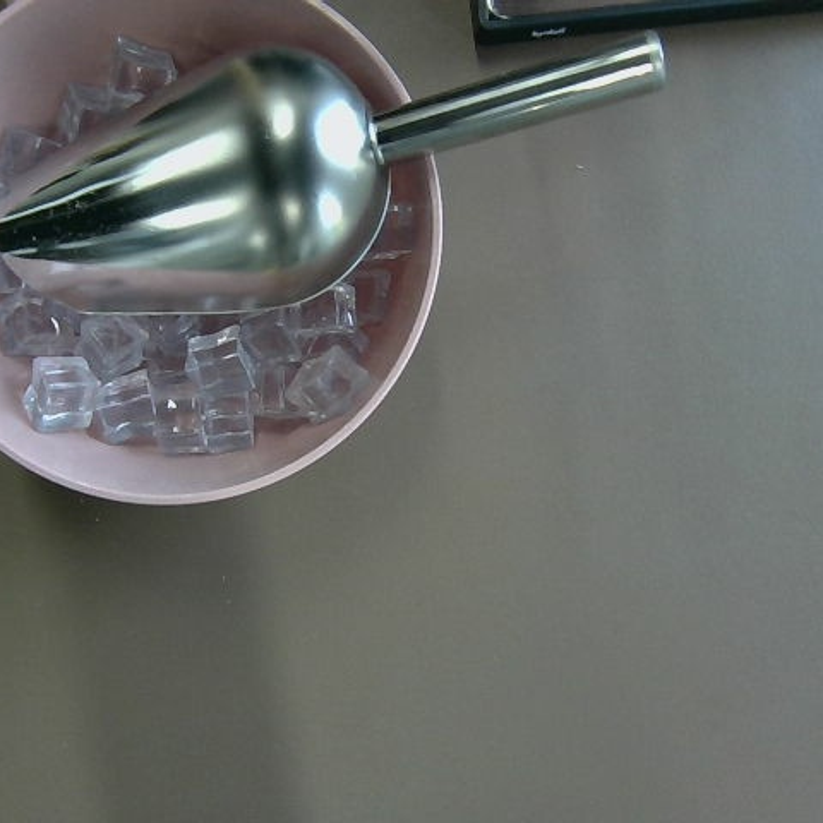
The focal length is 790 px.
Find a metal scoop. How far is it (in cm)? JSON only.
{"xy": [237, 192], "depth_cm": 27.2}
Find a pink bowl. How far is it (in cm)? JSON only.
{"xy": [9, 76], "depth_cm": 30.3}
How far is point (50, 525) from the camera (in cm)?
38.0
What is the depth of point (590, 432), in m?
0.377
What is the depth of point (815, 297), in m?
0.377
